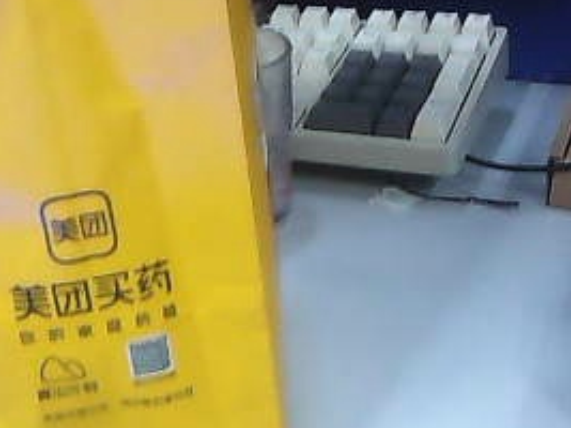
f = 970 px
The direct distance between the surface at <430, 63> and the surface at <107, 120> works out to thirteen inches.
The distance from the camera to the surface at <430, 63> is twenty-two inches.
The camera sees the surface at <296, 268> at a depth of eighteen inches.
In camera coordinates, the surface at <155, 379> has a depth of eleven inches.
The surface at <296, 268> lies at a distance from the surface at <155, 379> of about seven inches.
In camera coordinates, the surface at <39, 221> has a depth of ten inches.
